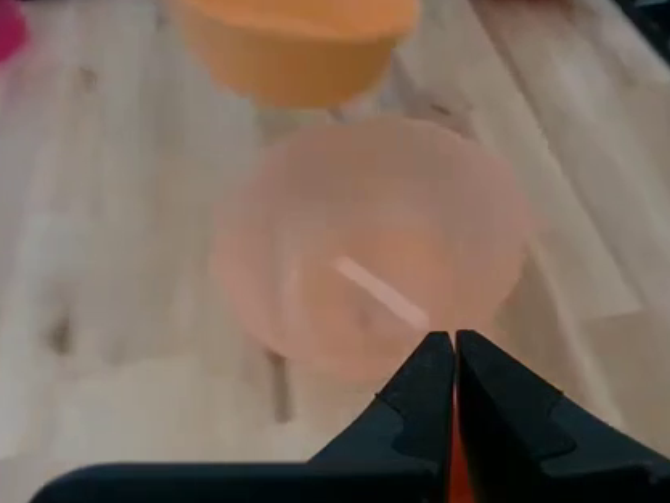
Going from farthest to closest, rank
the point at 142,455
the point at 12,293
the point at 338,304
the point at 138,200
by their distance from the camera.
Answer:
the point at 138,200, the point at 12,293, the point at 338,304, the point at 142,455

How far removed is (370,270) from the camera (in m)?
0.343

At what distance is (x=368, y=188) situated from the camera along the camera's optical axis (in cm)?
35.7

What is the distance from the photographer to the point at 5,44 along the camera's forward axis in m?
0.542

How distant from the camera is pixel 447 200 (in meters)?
0.331

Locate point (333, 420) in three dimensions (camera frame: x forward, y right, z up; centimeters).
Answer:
(29.2, 0.0, -9.5)

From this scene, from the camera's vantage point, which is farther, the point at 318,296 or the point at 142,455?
the point at 318,296

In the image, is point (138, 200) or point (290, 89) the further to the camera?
point (138, 200)

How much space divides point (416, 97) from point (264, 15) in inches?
5.62

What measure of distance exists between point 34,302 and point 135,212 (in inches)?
3.47

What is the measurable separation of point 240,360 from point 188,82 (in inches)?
11.18

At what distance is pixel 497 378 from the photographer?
0.252 ft

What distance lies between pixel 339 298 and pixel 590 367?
15.9 centimetres

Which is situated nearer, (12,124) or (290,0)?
(290,0)

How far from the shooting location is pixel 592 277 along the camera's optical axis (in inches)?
12.65

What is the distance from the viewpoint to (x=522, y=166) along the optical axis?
1.262ft

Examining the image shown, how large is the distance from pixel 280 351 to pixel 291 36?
0.177m

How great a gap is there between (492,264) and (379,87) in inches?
9.02

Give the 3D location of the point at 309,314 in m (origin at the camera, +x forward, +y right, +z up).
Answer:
(0.335, -0.015, -0.040)

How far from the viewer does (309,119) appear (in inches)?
17.46

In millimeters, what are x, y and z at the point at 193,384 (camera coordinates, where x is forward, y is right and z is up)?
(318, -82, -79)

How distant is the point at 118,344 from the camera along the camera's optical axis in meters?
0.341

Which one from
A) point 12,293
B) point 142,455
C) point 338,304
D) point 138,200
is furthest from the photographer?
point 138,200
